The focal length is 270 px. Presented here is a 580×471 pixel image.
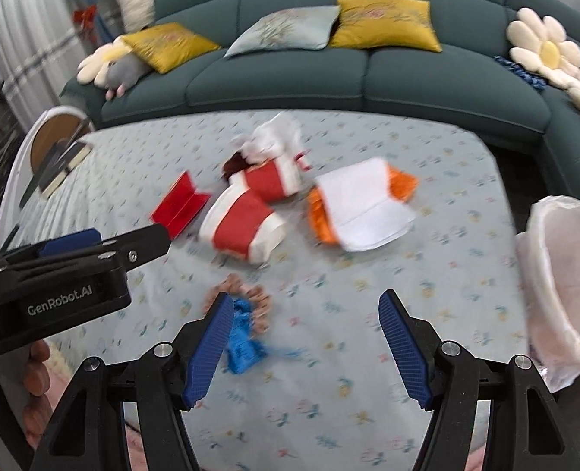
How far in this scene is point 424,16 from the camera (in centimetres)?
72.6

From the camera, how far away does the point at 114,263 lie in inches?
3.09

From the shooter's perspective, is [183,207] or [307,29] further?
[307,29]

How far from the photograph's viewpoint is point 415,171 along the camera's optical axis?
356 millimetres

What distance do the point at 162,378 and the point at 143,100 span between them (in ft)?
4.318

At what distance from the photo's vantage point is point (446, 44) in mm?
825

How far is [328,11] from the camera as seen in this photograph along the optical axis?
0.857 metres

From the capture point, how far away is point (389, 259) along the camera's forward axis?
0.285 meters

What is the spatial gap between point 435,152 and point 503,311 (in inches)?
10.55

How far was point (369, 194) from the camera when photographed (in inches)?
12.44

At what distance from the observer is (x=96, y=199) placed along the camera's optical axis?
464 mm

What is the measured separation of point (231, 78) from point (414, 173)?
0.810m

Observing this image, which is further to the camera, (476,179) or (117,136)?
(117,136)

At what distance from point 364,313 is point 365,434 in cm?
12.4

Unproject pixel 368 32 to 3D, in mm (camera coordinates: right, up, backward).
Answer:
(281, 762, -758)

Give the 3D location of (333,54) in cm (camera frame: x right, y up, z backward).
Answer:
(14.4, 63.9, -78.5)

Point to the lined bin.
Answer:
(576,280)

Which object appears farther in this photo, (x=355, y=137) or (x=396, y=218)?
(x=355, y=137)
